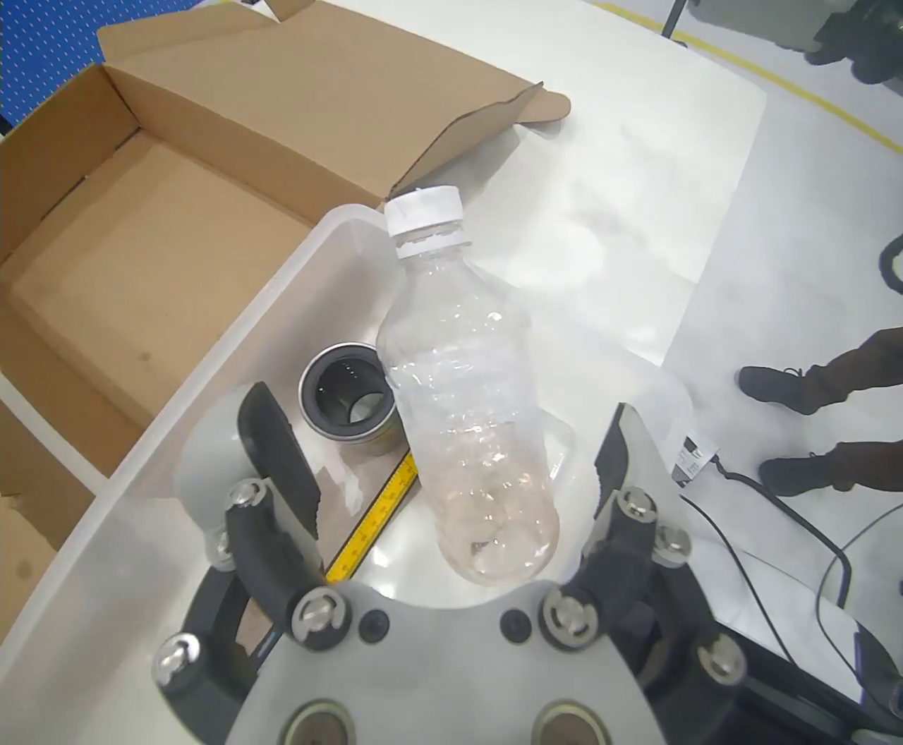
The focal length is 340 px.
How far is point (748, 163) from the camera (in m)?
1.276
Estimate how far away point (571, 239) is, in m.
0.284
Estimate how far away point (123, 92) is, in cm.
27.2
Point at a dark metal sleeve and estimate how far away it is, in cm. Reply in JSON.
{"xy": [345, 401], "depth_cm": 20.8}
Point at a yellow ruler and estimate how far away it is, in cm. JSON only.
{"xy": [374, 519], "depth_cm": 20.4}
